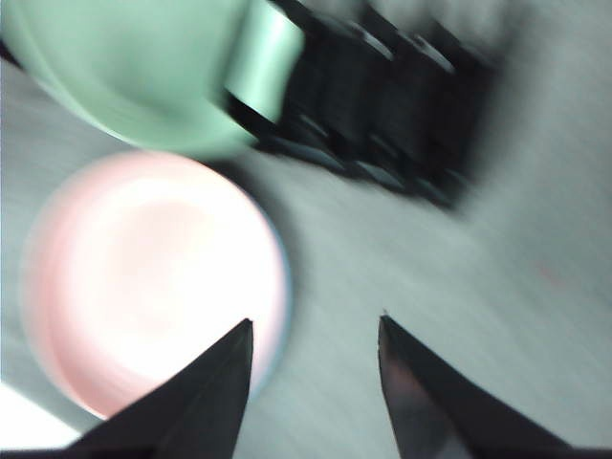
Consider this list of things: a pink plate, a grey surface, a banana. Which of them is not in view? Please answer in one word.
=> Banana
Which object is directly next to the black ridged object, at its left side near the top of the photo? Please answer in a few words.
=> The green plate
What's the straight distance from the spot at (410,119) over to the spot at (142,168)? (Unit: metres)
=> 0.215
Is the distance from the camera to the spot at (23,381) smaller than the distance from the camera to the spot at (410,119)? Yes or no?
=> no
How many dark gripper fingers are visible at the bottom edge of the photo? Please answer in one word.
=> Two
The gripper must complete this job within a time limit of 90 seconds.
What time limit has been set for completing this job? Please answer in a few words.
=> 90 seconds
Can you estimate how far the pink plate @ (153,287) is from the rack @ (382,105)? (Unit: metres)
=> 0.232
